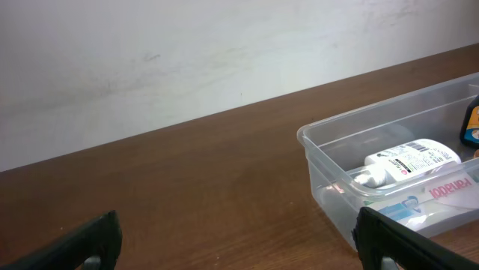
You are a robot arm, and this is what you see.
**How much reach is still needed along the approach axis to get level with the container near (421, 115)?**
254 millimeters or so.

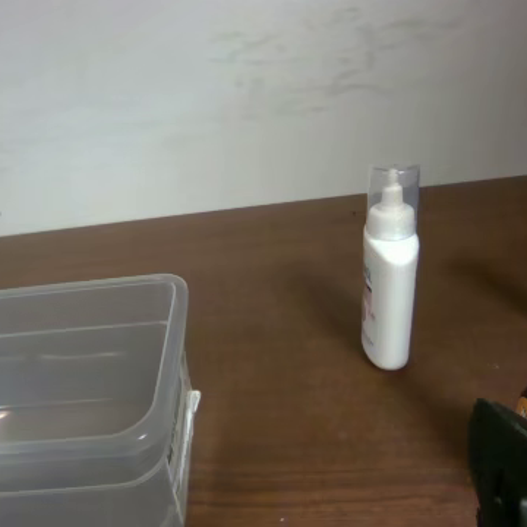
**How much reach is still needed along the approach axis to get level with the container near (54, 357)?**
196 millimeters or so.

